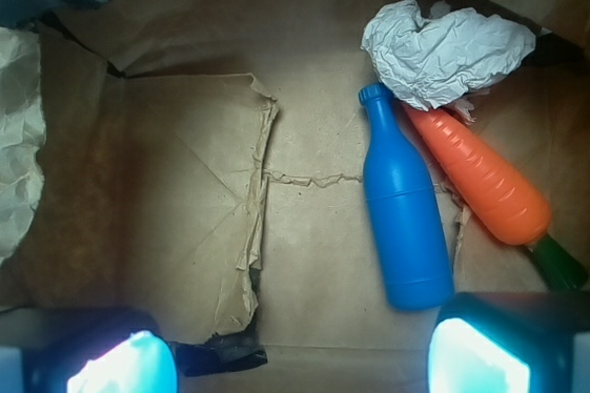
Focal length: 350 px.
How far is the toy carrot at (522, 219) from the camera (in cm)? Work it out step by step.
Real size ~ 12.1 cm
Edge pixels: (408, 105), (584, 281)
Size in the image = sqrt((584 - 408)**2 + (281 - 105)**2) = 249 px
Distance = focal length * real size / size in the image = 350 * 12.1 / 249 = 17.0 cm
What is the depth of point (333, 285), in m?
0.187
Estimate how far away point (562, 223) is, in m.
0.167
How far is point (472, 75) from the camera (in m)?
0.141
